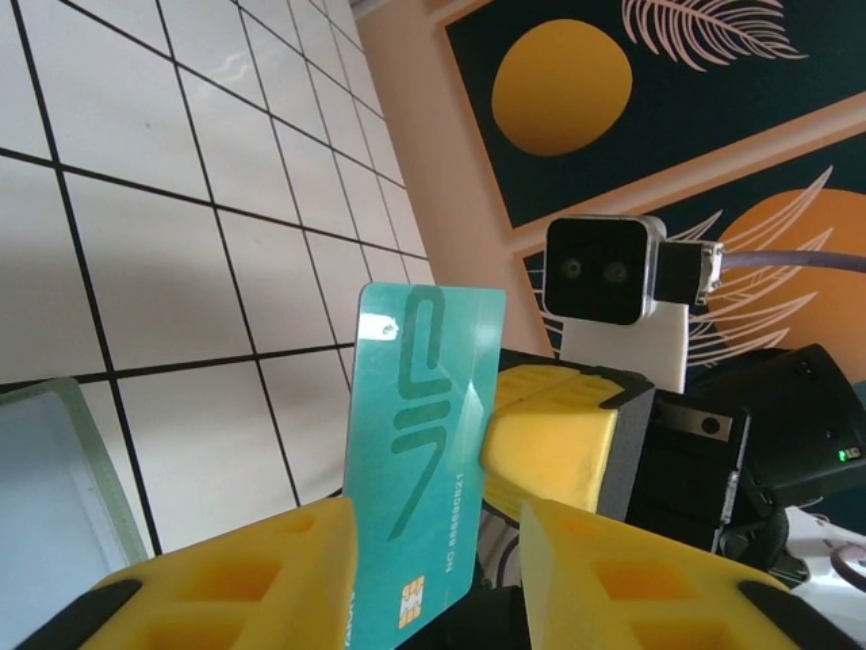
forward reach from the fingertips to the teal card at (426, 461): 0.03 m
